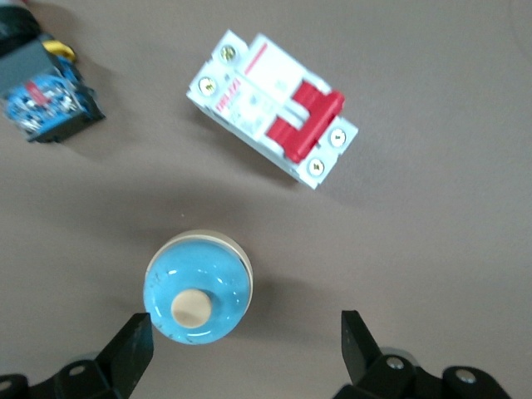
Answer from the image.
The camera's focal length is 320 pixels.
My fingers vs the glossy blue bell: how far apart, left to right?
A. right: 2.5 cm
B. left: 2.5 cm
B

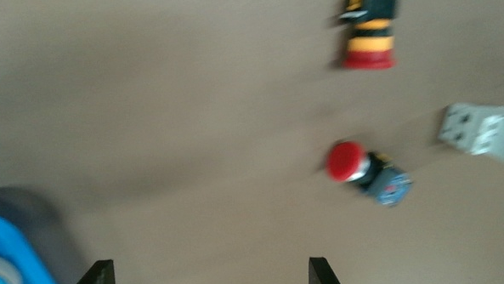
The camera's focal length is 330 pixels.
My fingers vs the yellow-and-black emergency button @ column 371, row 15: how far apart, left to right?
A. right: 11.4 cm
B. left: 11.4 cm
A

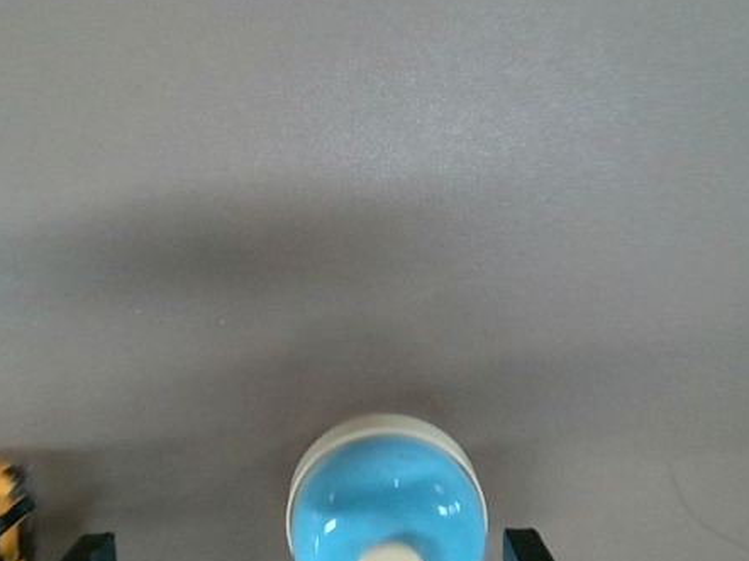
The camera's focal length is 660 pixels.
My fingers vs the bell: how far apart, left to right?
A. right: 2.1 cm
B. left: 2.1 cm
A

